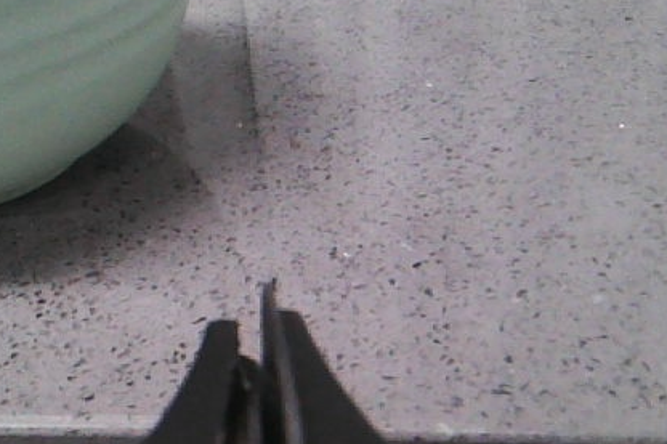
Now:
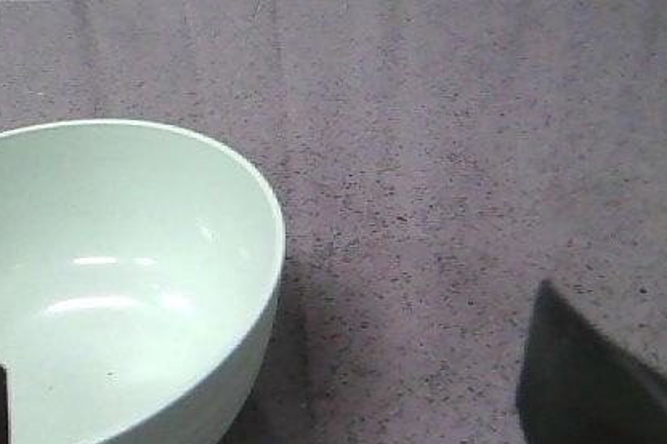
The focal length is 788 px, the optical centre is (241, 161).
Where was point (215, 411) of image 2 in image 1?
[108, 4]
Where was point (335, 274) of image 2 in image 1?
[282, 31]
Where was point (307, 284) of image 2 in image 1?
[249, 40]
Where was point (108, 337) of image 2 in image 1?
hidden
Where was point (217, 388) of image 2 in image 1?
out of view
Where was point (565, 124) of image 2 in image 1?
out of view
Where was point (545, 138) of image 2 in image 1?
out of view
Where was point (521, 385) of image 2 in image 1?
on the gripper
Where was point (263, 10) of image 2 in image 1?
out of view
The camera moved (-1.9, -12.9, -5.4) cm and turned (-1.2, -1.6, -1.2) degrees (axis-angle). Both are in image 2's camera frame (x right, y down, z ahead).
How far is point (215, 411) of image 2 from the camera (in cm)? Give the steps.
In image 1: (108, 4)
Lens distortion: small
With the camera's turn undone = (108, 4) rotated by (1.2, 1.6, 1.2) degrees = (133, -15)
Shift in y = -15 - 411 = -426 px
Pixels from centre = -15 - 161 = -176 px
Depth = (focal length · move down - pixels from centre · move ahead) / shift = (788 · (-12.9) - (-176) · (-5.4)) / (-426) = (-10165.2 - 950.4) / (-426) = -11115.6 / (-426) = 26.1 cm
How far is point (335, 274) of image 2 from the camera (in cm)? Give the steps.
In image 1: (282, 31)
Lens distortion: small
With the camera's turn undone = (282, 31) rotated by (1.2, 1.6, 1.2) degrees = (307, 15)
Shift in y = 15 - 274 = -259 px
Pixels from centre = 15 - 161 = -146 px
Depth = (focal length · move down - pixels from centre · move ahead) / shift = (788 · (-12.9) - (-146) · (-5.4)) / (-259) = (-10165.2 - 788.4) / (-259) = -10953.6 / (-259) = 42.3 cm
